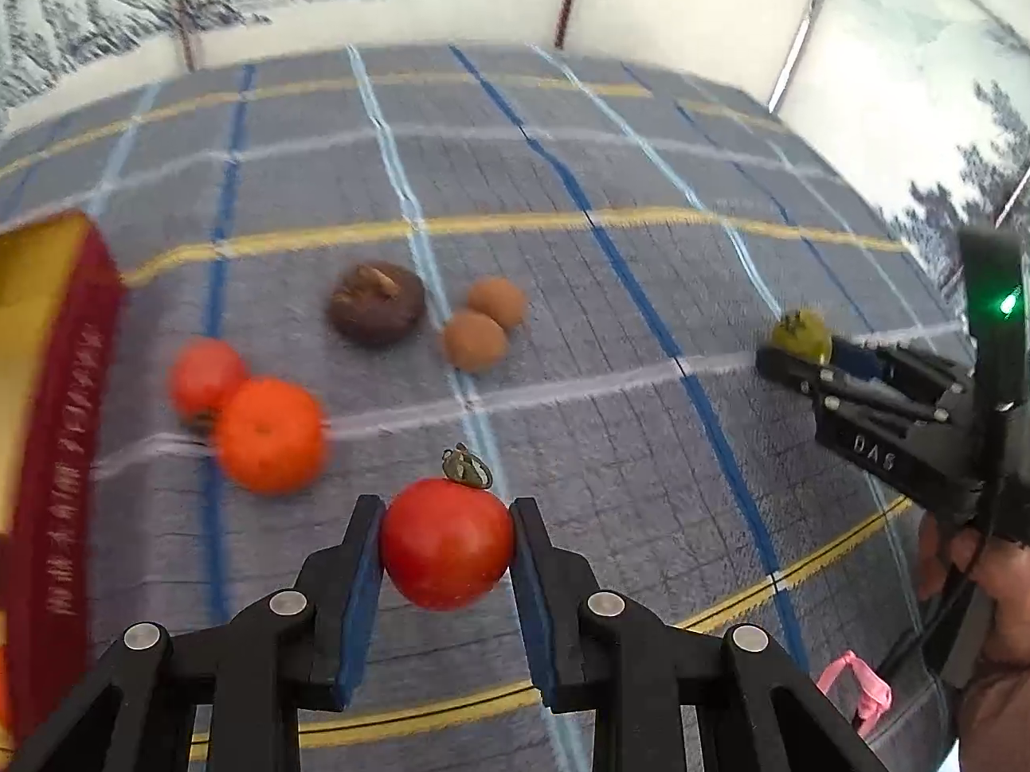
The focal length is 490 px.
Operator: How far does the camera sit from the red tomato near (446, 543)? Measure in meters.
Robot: About 0.099 m
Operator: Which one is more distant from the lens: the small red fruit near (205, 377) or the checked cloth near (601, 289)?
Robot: The checked cloth
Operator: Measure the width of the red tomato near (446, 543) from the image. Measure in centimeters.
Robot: About 3.1 cm
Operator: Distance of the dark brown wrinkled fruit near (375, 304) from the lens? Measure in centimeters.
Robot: About 19.1 cm
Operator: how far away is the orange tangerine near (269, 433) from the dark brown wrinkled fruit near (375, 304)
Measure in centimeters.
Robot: About 6.9 cm
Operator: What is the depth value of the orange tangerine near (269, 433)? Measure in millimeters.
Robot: About 148 mm
